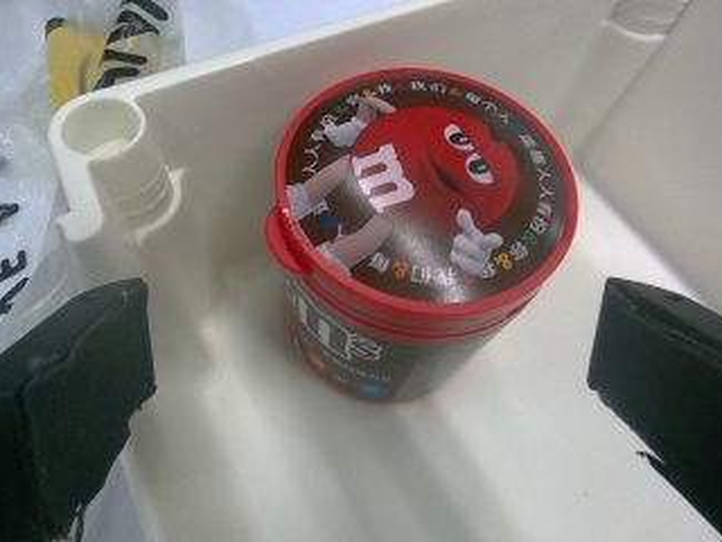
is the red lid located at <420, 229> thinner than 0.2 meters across Yep
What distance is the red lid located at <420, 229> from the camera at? Approximately 94 millimeters
